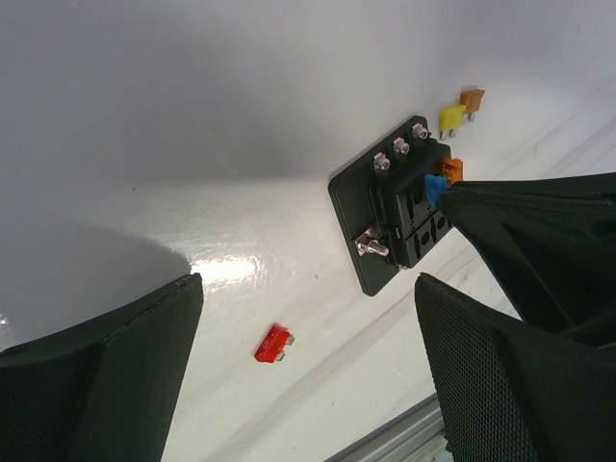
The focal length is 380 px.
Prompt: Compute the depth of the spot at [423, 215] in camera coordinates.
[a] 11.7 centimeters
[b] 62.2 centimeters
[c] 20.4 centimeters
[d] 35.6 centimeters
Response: c

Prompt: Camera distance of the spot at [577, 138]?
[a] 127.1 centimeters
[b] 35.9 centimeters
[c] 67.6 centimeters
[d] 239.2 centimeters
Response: b

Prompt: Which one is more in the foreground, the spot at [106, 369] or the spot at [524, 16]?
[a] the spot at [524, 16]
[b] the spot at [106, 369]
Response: b

